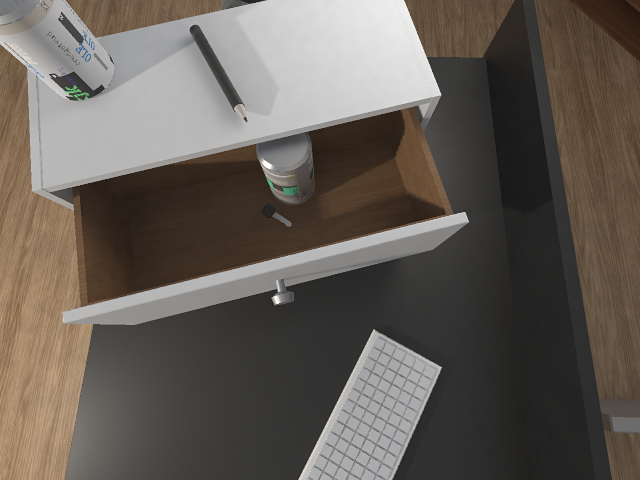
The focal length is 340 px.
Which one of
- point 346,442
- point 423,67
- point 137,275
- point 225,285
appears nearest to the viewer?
point 225,285

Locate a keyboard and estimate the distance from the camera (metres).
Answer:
(374, 414), 0.573 metres

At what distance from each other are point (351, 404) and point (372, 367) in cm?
6.9

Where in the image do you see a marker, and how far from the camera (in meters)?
[218,71], 0.389 meters

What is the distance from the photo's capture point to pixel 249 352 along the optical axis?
0.616 m

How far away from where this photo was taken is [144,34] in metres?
0.421

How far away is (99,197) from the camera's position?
1.481ft

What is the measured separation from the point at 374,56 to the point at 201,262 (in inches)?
13.89

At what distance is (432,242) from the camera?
43.3 centimetres

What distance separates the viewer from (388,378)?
583 mm

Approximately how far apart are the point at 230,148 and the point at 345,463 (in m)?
0.510

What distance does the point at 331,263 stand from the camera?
0.399m

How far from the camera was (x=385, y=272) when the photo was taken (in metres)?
0.646

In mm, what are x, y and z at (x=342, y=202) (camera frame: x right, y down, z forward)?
(33, -56, 513)

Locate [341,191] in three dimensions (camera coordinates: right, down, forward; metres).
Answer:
(0.032, -0.073, 0.517)

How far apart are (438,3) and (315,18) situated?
1.642 metres

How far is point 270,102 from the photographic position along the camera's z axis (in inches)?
15.47

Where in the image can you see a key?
(273, 213)

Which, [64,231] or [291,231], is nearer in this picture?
[291,231]

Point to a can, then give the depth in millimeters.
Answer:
[288, 168], 397 millimeters

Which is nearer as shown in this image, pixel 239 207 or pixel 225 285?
pixel 225 285
